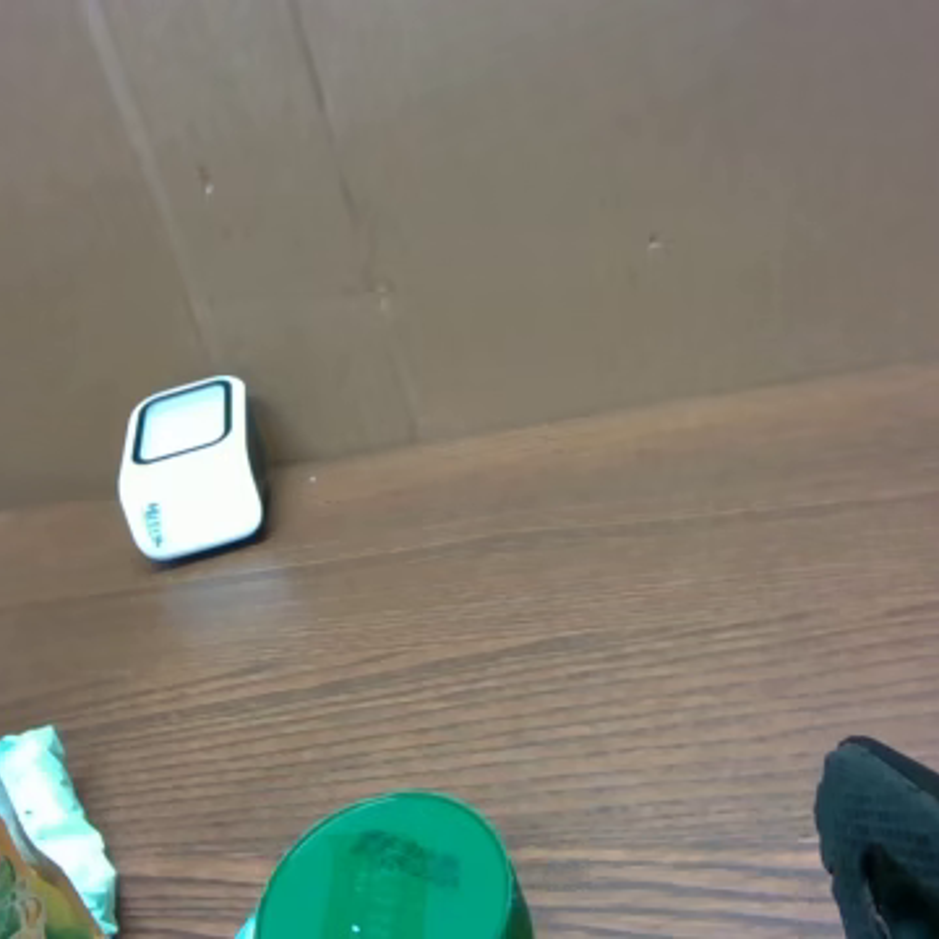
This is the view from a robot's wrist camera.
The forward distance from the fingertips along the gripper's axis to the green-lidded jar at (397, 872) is 7.7 cm.
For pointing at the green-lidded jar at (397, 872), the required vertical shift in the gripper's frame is down.
